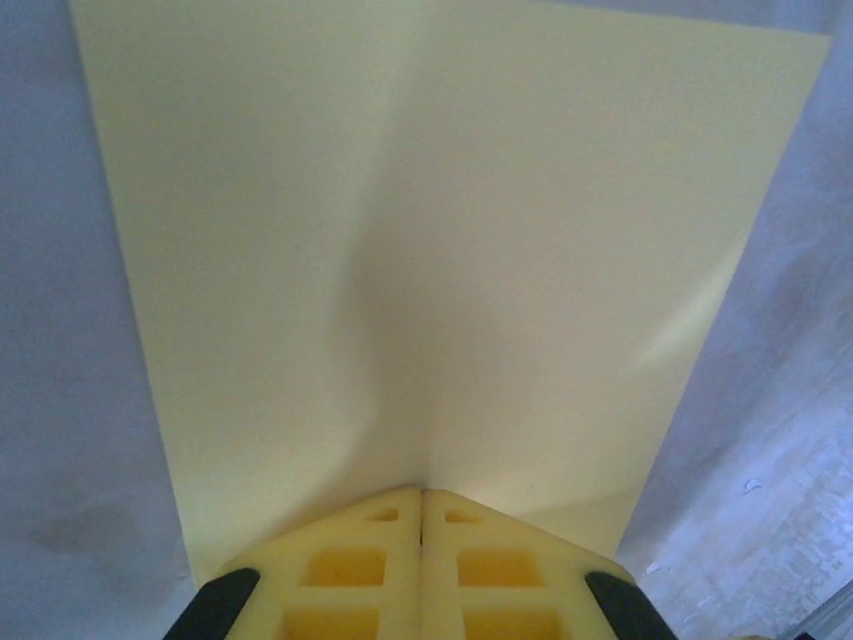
Operator: Fingertips to the paper at (439, 255), what's the distance in centimetres?
Robot: The paper at (439, 255) is 4.9 centimetres away.
